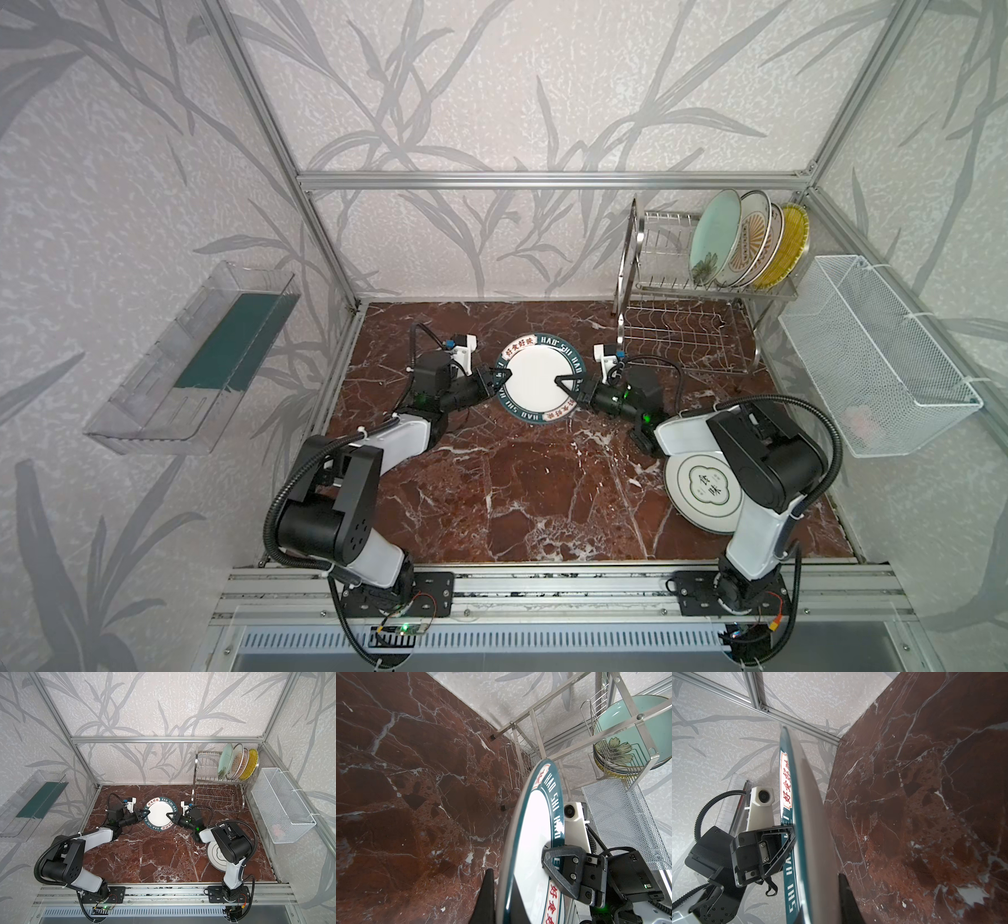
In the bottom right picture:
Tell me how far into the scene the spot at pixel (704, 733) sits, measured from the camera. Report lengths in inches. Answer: about 21.4 inches
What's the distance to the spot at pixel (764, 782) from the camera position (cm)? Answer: about 63.0 centimetres
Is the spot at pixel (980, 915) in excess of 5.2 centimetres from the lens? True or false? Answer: true
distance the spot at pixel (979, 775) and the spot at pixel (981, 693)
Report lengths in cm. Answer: about 9.2 centimetres
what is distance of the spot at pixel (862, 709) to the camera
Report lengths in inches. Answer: about 20.3 inches
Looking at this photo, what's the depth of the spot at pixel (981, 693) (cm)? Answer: about 17.5 centimetres
